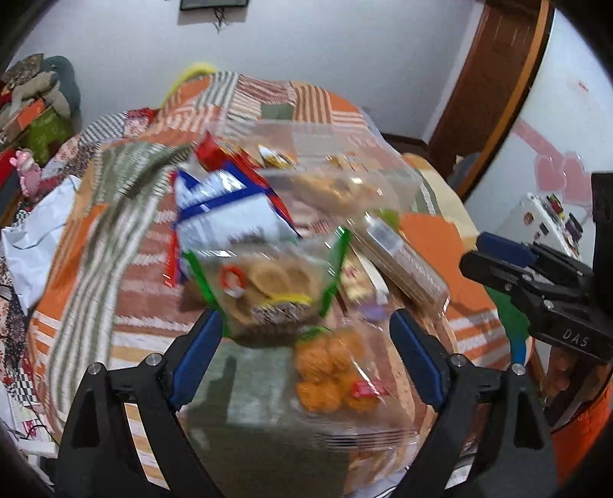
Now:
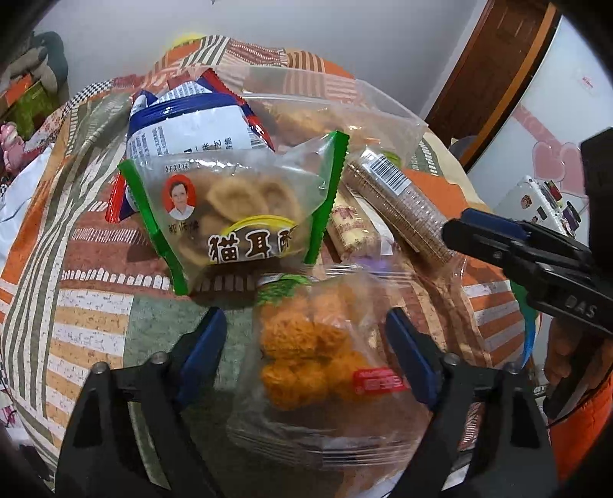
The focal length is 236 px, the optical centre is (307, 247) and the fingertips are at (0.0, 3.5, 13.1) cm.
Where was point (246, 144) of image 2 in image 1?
[275, 231]
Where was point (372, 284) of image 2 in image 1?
[371, 330]
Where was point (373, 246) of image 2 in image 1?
[371, 299]
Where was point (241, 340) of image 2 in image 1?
[275, 369]
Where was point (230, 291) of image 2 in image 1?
[264, 334]
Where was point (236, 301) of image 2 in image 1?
[270, 342]
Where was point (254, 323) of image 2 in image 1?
[289, 357]
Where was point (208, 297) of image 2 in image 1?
[249, 340]
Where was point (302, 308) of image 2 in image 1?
[322, 345]
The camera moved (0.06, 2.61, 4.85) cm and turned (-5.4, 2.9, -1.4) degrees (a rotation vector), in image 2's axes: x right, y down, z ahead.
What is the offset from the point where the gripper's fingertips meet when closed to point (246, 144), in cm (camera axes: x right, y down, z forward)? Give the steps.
Match in image 1: (275, 231)
Lens distortion: too large to triangulate
Depth by eye ≈ 11.4 cm
Right of the camera ≈ -3.2 cm
Down from the camera ≈ -5.5 cm
From the fingertips = (right, down, depth) - fingertips = (-3.2, -5.5, 11.4) - (0.0, 3.5, 13.1) = (-3.2, -9.0, -1.7) cm
Between the fingers? no
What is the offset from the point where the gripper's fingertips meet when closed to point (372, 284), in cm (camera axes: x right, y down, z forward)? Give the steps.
Match in image 1: (371, 330)
Lens distortion: too large to triangulate
Depth by eye ≈ 14.0 cm
Right of the camera ≈ 4.0 cm
Down from the camera ≈ 2.3 cm
From the fingertips = (right, down, depth) - fingertips = (4.0, 2.3, 14.0) - (0.0, 3.5, 13.1) = (4.0, -1.2, 0.9) cm
Between the fingers? maybe
